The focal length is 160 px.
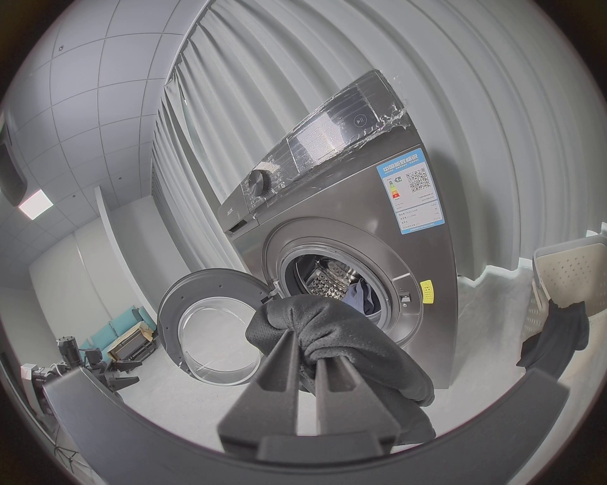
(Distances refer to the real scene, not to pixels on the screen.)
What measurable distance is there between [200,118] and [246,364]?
1.81m

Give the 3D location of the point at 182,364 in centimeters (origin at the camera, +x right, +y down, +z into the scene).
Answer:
(-43.3, 43.8, 40.6)

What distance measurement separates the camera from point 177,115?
1.13 metres

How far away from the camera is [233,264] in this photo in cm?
163.0

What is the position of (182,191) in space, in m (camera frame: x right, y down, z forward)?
(-1.446, -0.601, 1.624)

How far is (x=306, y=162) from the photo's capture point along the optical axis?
263 millimetres

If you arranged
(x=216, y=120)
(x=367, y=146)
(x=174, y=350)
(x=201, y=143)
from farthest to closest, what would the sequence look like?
(x=201, y=143), (x=216, y=120), (x=174, y=350), (x=367, y=146)

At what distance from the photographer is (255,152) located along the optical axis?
3.317 feet

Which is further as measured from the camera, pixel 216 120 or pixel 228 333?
pixel 216 120

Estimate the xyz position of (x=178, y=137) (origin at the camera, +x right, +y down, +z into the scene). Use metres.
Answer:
(-1.262, -1.046, 1.212)

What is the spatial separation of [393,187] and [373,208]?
0.04 m

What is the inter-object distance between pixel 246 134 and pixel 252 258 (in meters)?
0.94

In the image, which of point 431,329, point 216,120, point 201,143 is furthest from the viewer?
point 201,143

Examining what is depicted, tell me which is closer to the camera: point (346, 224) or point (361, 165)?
point (361, 165)

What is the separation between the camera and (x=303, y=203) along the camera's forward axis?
1.029ft

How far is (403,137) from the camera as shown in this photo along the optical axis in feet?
0.57

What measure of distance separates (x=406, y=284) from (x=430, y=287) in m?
0.04

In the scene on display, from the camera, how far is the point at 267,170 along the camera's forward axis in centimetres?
32.5

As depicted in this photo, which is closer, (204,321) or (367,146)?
(367,146)

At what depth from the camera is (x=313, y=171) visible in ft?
0.86

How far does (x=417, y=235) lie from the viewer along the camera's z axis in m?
0.22

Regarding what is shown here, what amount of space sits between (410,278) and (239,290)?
0.46 metres

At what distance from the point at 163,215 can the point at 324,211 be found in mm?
4453
